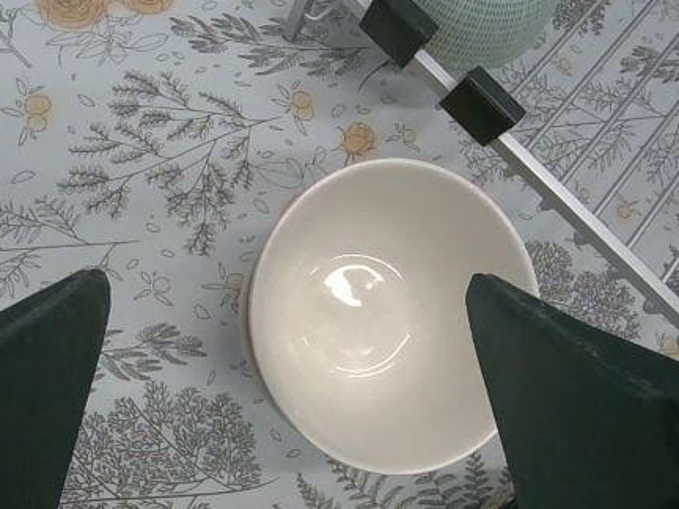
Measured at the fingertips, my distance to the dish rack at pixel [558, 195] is 0.177 m.
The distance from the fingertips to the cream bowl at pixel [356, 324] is 0.140 m.
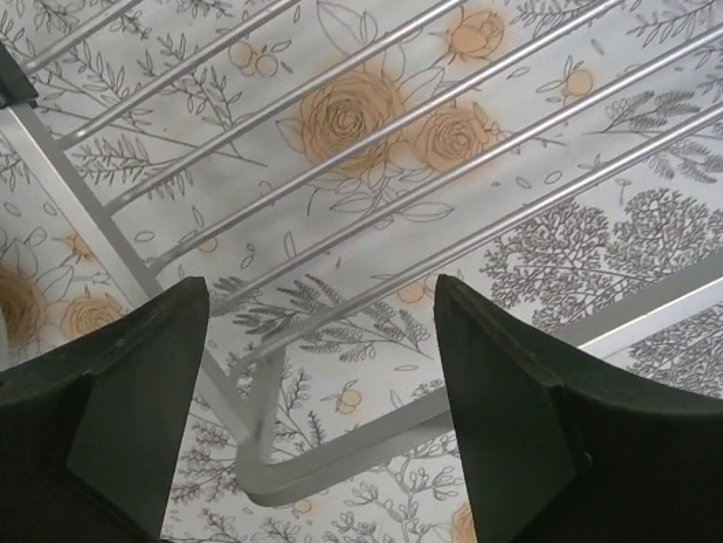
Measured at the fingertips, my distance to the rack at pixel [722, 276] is 0.103 m.
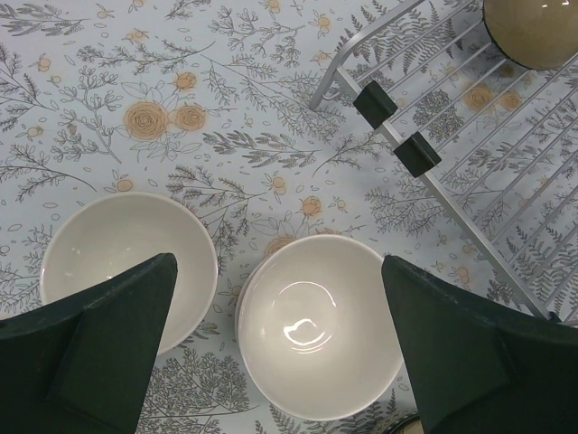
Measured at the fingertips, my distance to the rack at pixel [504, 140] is 0.362 m.
